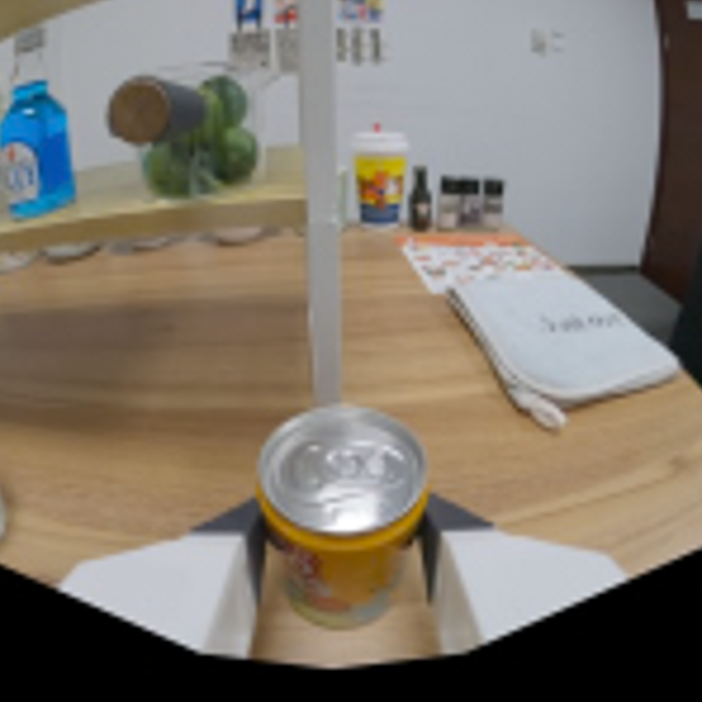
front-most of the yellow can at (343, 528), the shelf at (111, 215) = yellow can
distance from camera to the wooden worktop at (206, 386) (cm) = 30.2
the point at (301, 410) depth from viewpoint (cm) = 28.4
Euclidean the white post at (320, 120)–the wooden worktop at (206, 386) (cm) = 22.8
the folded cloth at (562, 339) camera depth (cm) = 32.4
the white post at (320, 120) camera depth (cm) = 12.7
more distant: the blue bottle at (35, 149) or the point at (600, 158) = point at (600, 158)
